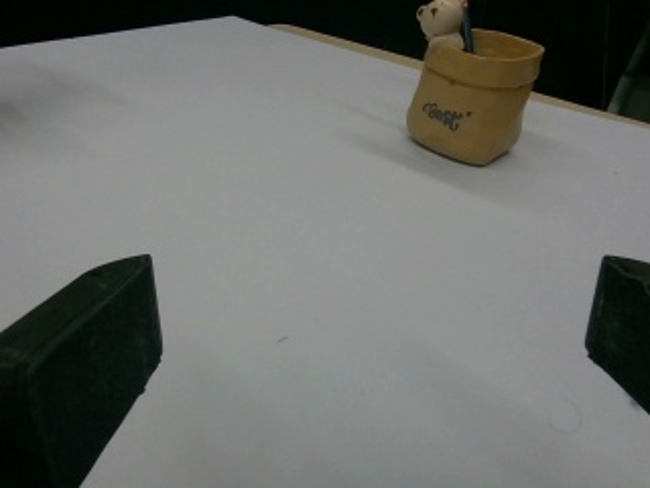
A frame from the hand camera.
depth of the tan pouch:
30.1 centimetres
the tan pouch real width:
7.3 centimetres
